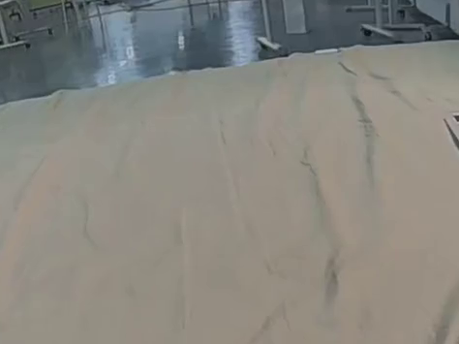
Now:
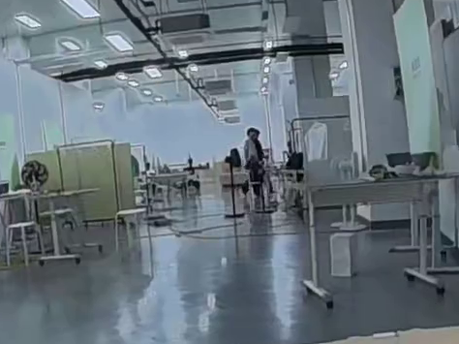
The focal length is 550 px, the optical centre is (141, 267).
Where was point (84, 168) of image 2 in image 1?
out of view
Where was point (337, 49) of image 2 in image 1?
out of view
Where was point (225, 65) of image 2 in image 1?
out of view
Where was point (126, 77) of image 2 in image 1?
out of view
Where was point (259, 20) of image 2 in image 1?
out of view
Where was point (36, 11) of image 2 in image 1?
out of view
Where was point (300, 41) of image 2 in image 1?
out of view
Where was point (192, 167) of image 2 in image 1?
out of view
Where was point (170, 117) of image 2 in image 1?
out of view
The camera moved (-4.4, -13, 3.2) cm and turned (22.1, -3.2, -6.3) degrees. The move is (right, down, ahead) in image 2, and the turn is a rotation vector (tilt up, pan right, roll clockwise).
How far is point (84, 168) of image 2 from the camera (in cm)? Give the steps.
Same point in image 1: out of view, so can't triangulate
Depth ≈ 704.1 cm
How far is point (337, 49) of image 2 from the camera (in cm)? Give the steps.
Same point in image 1: out of view, so can't triangulate
Depth ≈ 696.1 cm
